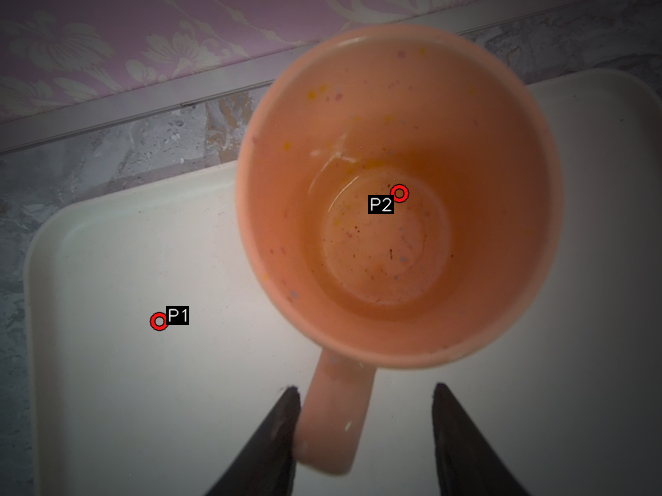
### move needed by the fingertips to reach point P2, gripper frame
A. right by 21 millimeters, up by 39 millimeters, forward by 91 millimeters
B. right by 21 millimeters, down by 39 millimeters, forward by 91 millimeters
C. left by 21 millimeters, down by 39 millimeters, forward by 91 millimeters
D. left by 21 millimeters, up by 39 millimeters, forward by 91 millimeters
A

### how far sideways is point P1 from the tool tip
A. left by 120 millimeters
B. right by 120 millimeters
A

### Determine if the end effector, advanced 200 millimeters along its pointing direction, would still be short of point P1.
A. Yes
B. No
B

